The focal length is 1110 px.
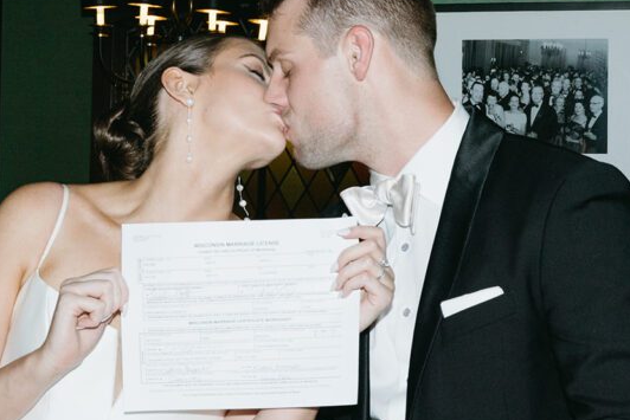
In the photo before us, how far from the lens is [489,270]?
1.71m

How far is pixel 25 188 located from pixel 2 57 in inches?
223

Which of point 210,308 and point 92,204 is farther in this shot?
point 92,204

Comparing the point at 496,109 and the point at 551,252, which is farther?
the point at 496,109

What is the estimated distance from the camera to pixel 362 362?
184 cm

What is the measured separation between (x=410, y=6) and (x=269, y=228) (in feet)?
1.93

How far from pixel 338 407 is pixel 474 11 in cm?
144

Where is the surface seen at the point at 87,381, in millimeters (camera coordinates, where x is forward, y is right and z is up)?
(2102, -435, -328)

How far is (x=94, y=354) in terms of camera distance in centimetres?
212

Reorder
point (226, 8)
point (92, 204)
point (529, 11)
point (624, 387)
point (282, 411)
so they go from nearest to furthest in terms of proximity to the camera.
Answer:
point (624, 387)
point (282, 411)
point (92, 204)
point (529, 11)
point (226, 8)

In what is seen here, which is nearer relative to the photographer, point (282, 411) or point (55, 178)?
point (282, 411)

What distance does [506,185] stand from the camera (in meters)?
1.77

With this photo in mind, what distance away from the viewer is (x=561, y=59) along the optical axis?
295 centimetres

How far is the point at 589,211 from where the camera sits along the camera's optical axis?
65.3 inches

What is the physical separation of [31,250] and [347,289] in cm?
80

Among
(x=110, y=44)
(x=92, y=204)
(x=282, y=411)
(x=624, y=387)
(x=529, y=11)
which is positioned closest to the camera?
(x=624, y=387)

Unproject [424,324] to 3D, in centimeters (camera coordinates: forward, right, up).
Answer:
(173, 17, -18)

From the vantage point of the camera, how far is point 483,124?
6.19 ft

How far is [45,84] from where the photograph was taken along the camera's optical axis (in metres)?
7.59

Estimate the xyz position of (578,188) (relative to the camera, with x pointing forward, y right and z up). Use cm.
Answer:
(169, 39, 3)

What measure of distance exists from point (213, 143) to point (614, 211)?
0.89 meters

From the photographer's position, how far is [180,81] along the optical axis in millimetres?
2273

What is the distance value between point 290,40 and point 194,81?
35 centimetres
